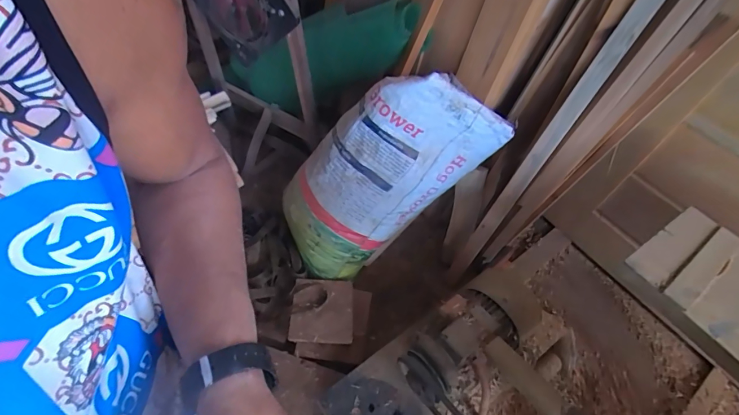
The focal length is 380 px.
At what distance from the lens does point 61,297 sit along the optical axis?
18.9 centimetres

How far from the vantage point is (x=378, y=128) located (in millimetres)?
1040

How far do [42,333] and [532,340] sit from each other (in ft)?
4.241

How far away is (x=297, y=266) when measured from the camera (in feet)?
4.588

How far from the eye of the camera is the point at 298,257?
1401mm

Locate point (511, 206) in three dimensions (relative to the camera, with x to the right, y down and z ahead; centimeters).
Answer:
(47.1, -0.5, 125.8)

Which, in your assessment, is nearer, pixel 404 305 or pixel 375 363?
pixel 375 363

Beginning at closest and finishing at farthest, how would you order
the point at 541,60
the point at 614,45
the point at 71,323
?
the point at 71,323 → the point at 614,45 → the point at 541,60

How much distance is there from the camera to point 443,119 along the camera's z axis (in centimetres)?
101.6

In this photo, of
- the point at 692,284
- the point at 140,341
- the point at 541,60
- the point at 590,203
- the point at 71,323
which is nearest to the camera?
the point at 71,323

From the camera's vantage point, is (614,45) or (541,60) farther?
(541,60)

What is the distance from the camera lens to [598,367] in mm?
1316

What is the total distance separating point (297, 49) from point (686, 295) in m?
1.155

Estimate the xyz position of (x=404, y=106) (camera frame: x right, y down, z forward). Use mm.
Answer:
(89, -260, 975)

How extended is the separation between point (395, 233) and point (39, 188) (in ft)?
3.894

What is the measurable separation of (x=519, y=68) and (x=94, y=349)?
4.119 ft

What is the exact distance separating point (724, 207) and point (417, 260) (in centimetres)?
98.8

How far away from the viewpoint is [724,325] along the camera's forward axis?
69.9cm

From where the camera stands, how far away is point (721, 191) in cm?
113.0

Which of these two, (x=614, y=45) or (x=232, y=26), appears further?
(x=232, y=26)

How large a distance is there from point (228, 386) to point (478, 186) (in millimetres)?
1242

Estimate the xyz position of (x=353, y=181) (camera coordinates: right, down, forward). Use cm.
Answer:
(-4.7, -7.7, 114.2)

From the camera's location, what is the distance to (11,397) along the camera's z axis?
18.4 cm
